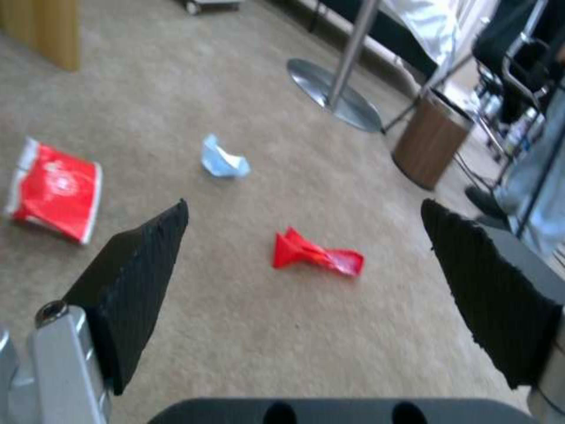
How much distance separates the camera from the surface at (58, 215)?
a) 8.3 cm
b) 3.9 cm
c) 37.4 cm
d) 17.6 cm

c) 37.4 cm

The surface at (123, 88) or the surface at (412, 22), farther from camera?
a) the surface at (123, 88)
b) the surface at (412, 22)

b) the surface at (412, 22)

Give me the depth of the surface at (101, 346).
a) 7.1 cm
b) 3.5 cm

a) 7.1 cm

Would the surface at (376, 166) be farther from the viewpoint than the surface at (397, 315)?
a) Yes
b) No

a) Yes

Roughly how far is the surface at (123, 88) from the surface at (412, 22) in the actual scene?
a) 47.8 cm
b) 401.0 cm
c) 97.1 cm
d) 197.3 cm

d) 197.3 cm

